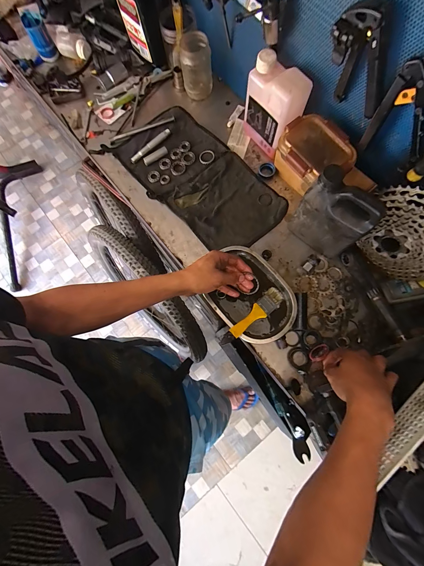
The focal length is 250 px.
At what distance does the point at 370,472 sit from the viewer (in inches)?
11.45

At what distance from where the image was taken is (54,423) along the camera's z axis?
216 mm

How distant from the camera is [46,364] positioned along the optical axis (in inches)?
9.96

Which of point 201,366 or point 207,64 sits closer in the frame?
point 207,64

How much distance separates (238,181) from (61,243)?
4.195 feet

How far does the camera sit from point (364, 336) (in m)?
0.53

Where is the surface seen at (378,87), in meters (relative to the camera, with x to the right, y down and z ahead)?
(0.263, -0.308, 0.395)

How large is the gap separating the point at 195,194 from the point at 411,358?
60.1 centimetres

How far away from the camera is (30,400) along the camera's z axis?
209 millimetres

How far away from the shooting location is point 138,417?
32.5 cm

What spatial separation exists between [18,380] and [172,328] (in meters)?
1.15

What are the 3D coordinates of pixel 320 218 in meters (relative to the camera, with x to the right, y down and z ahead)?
(0.203, -0.121, 0.468)

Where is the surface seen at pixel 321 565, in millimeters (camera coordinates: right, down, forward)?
(108, 281, 249)

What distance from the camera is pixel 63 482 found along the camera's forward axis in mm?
183

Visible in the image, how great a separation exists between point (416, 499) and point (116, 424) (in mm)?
413

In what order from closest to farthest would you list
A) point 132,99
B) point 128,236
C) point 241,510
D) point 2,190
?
point 132,99 → point 128,236 → point 241,510 → point 2,190

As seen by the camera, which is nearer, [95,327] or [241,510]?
[95,327]

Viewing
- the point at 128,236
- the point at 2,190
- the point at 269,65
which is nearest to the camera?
the point at 269,65

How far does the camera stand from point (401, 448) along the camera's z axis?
343mm

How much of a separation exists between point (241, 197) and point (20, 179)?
5.094ft

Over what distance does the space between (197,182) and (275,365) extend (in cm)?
46.2

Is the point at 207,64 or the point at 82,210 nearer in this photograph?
the point at 207,64

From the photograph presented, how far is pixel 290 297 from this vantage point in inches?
21.25
